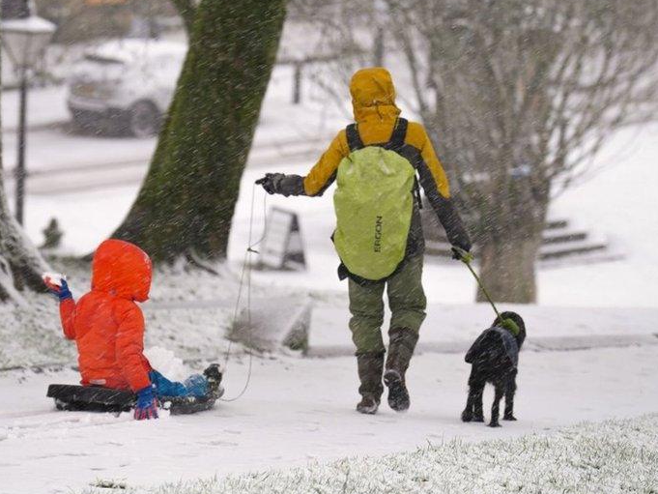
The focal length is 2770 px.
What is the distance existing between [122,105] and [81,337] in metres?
47.9

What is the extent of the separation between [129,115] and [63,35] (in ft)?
28.0

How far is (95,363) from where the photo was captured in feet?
41.9

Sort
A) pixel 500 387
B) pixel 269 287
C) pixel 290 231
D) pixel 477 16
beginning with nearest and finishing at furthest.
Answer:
pixel 500 387, pixel 269 287, pixel 477 16, pixel 290 231

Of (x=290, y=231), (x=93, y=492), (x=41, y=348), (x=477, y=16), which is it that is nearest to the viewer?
(x=93, y=492)

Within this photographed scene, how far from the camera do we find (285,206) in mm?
51899

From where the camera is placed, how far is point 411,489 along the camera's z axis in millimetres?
9828

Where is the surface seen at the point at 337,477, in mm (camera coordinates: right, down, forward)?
(31, 826, 9964)

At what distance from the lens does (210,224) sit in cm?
2222

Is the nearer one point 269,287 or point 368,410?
point 368,410

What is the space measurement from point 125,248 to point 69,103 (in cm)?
4861

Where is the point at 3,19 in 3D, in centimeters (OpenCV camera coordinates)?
(-394, -275, 3350)

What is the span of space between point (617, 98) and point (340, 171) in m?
20.3

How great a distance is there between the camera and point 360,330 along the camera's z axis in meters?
13.8

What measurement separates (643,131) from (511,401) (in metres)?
55.0

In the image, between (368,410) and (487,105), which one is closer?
(368,410)

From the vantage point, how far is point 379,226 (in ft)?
43.5

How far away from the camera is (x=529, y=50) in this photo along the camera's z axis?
3179 centimetres

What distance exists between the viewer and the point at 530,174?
32261mm

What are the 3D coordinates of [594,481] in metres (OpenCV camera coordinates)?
(1.01, 0.89, 10.58)

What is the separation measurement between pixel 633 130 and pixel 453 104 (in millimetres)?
37259

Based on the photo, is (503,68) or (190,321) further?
(503,68)

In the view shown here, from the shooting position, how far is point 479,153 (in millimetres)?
32657
